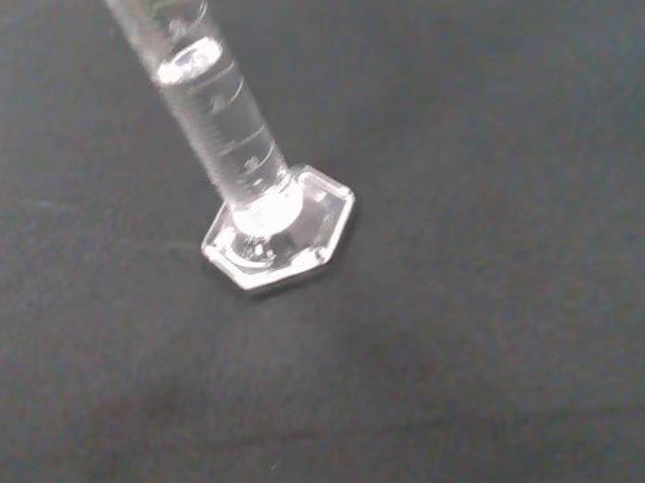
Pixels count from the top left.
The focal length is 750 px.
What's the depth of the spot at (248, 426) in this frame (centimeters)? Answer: 24.3 cm
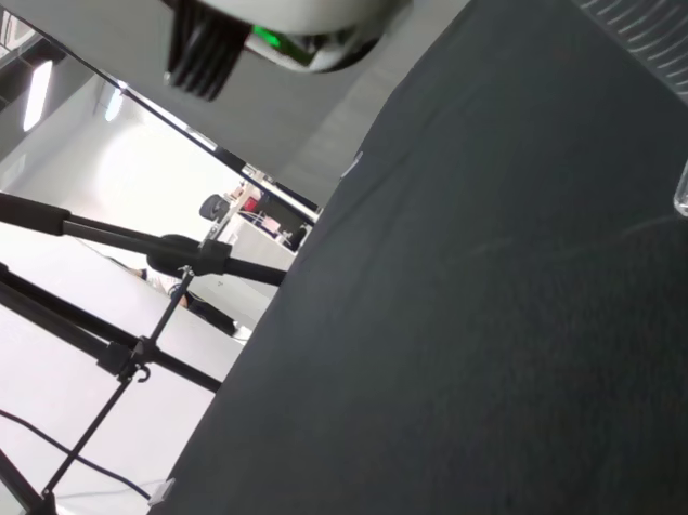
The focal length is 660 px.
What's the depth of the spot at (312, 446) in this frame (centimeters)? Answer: 29.2 cm
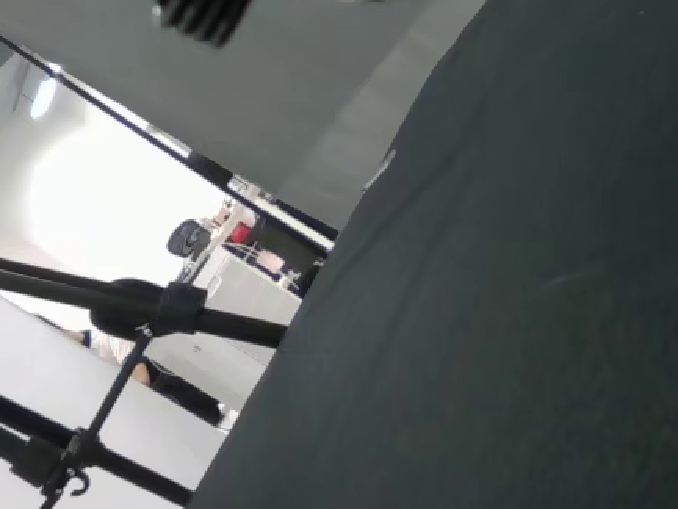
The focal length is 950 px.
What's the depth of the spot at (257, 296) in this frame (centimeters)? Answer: 233.9 cm
